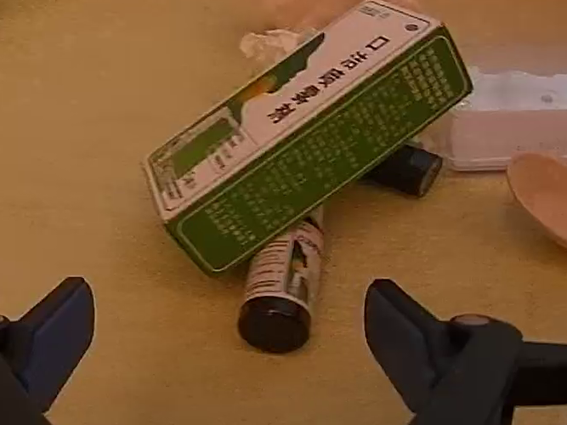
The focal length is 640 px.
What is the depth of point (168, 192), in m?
0.214
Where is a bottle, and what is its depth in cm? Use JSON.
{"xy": [273, 318], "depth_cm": 19.5}
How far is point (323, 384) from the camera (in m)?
0.190
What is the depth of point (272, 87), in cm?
22.5
